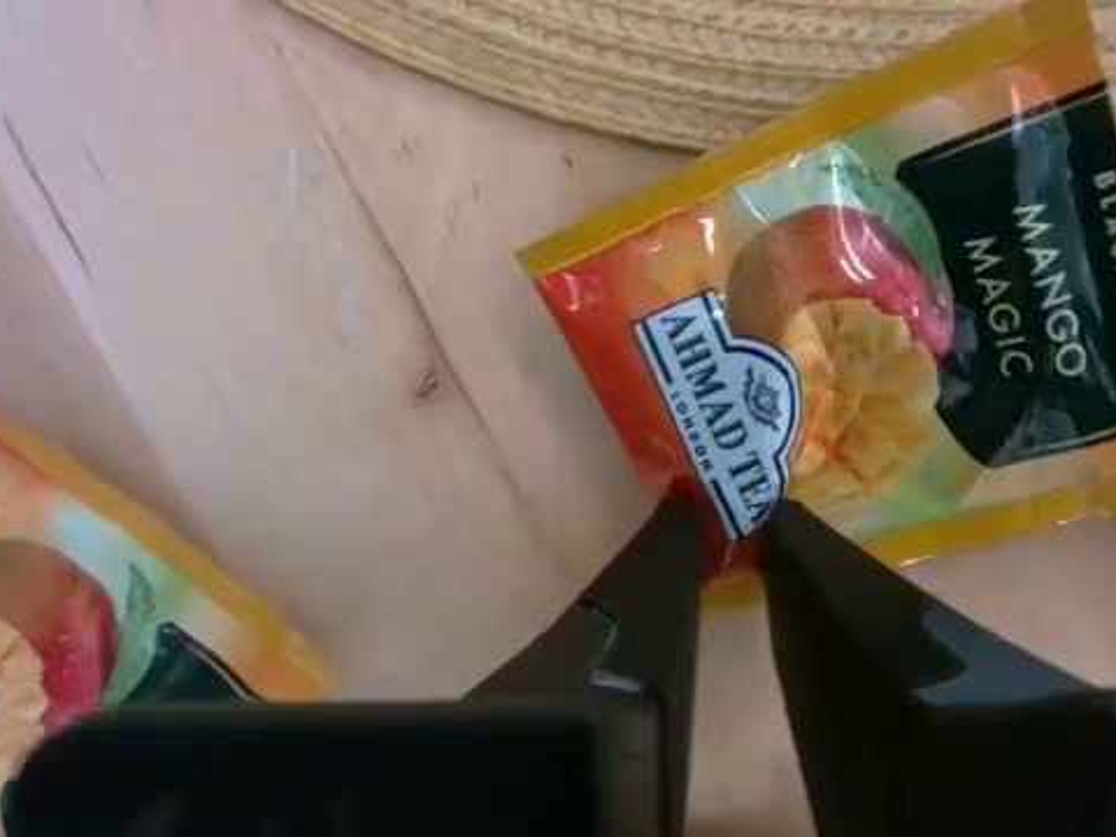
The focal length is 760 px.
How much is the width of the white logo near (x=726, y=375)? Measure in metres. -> That'd be about 0.016 m.
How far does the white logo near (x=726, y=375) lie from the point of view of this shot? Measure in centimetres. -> It's roughly 9.8 cm from the lens.
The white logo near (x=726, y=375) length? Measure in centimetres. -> Roughly 2.8 cm.
